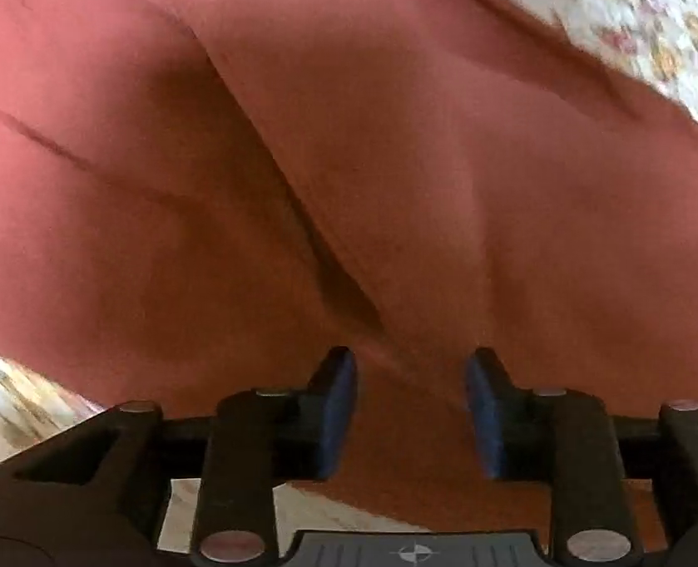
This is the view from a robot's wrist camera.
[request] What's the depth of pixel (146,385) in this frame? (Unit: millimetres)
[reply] 171
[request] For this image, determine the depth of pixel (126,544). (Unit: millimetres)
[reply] 63
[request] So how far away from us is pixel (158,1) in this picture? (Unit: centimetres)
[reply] 22.3
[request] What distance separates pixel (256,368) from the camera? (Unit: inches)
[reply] 7.1
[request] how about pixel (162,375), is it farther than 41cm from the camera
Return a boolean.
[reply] False
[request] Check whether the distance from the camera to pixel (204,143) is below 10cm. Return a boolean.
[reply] False
